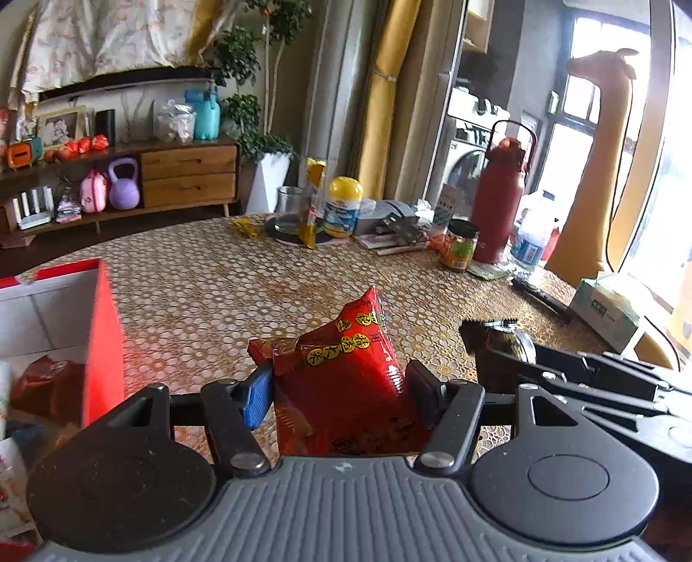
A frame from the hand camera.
**How far off is the spot at pixel 113,226 from whoever took this picture?**
1.40 metres

**What distance separates the spot at pixel 560,393 from the spot at pixel 392,183?**
1.66 metres

**Using depth, how far is the spot at pixel 290,150 from the spot at pixel 369,211?**
1.15 metres

**does the spot at pixel 560,393 exceed 0.061 metres in distance from the camera**
yes

**Work out which of the spot at pixel 290,150 and the spot at pixel 369,211 is closer to the camera.**
the spot at pixel 369,211

